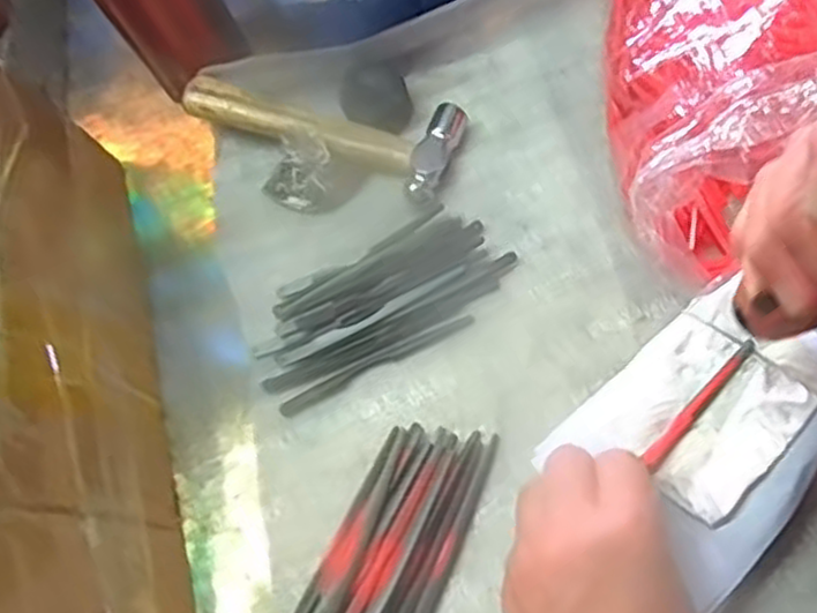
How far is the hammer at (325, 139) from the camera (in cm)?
47.1
